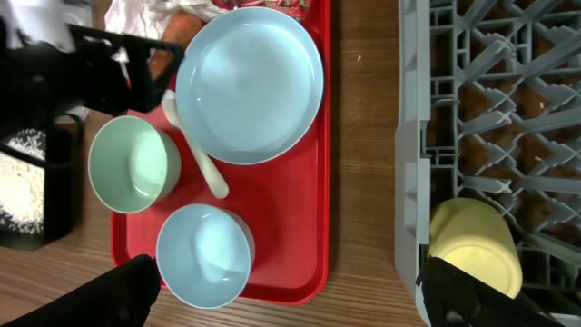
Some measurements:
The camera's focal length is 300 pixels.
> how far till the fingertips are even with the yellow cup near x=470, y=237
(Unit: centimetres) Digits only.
9.7
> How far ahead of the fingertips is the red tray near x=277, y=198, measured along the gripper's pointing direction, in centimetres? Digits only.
23.5
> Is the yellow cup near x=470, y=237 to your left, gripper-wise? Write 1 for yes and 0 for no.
0
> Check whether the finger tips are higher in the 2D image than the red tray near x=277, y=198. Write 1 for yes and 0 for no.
0
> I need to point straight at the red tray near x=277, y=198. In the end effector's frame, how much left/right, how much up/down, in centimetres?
1.4 to the left and 11.6 down
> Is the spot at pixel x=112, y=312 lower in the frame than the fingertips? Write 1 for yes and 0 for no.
1
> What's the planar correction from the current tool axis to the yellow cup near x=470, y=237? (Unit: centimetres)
13.1 to the right and 6.4 down
